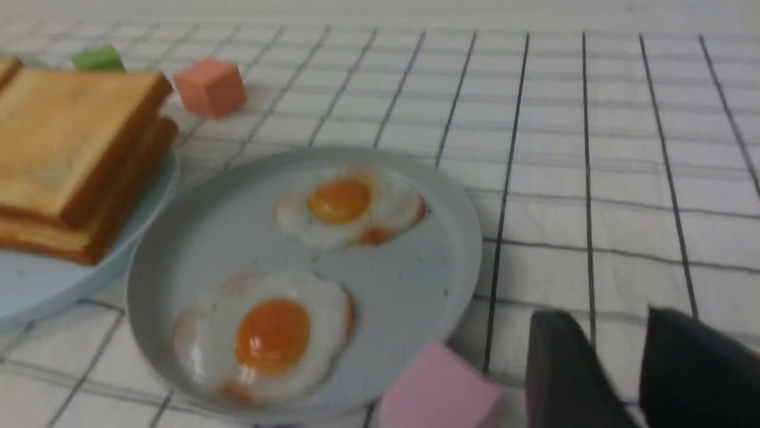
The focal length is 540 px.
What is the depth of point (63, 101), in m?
0.334
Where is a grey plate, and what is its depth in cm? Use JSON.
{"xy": [212, 238], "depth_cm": 31.7}
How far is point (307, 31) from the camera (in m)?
0.519
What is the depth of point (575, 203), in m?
0.318
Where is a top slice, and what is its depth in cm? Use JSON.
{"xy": [75, 115], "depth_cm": 32.5}
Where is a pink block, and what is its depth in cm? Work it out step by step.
Pixel: (442, 396)
Opposite edges: (393, 385), (496, 385)
Apparent span = 496 - 393 = 103 px
Actual span: about 3.8 cm
Depth = focal length * actual span / apparent span = 540 * 3.8 / 103 = 19.9 cm
